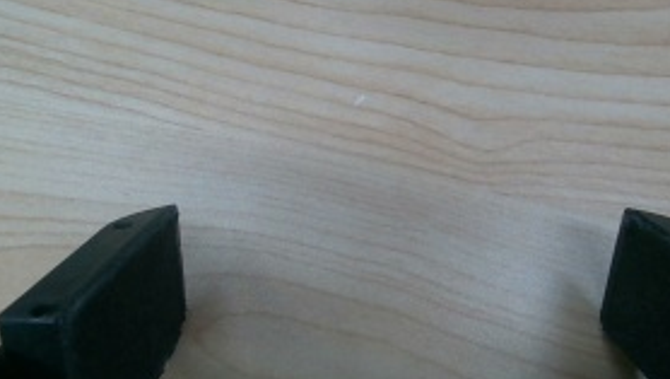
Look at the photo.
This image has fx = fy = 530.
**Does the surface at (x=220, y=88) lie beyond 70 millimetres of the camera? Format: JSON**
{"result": true}

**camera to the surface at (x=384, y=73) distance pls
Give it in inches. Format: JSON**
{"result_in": 5.2}

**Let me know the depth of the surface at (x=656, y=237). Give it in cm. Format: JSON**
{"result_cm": 7.7}

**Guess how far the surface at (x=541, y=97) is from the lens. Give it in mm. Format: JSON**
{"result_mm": 128}

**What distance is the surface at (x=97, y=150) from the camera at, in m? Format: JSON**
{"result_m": 0.121}

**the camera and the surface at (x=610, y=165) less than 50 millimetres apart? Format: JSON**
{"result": false}

